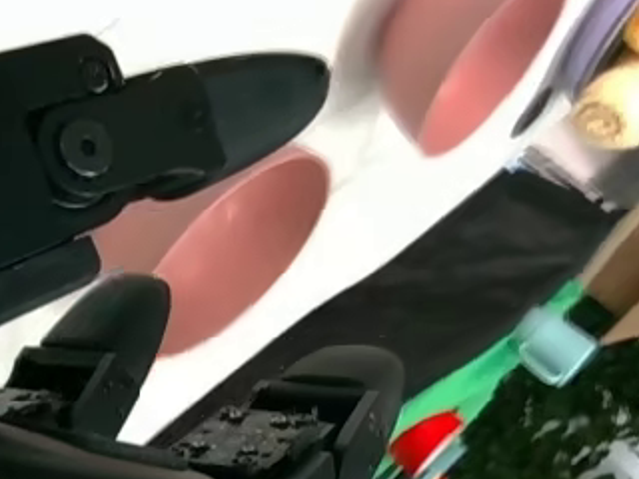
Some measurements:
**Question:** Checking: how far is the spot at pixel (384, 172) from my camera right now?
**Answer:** 63.1 cm

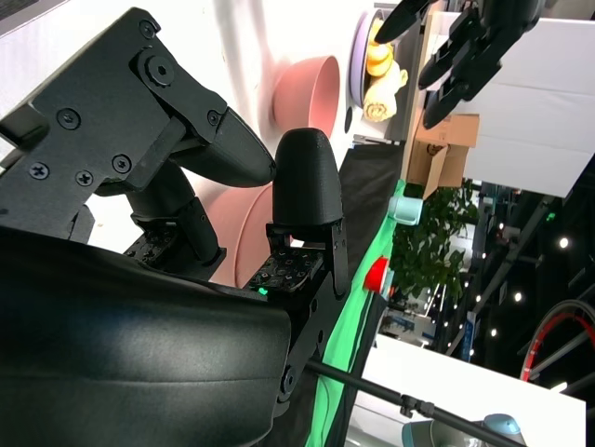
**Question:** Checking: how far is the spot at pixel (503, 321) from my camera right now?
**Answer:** 510.6 cm

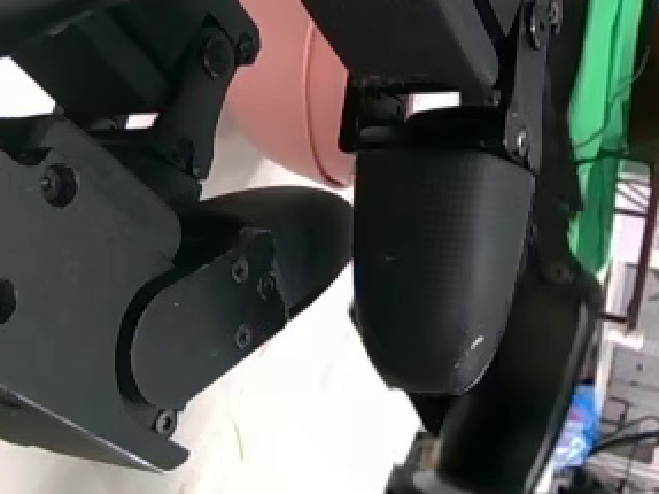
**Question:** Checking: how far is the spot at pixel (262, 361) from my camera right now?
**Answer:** 52.7 cm

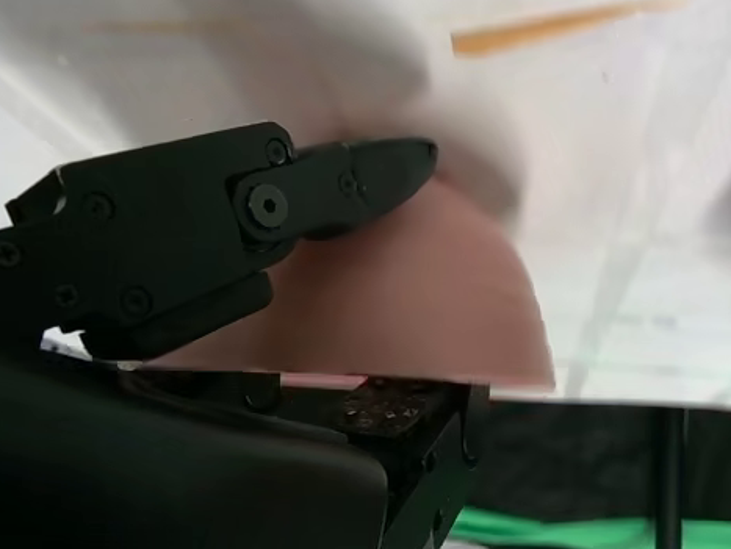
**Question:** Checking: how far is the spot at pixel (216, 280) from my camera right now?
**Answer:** 9.1 cm

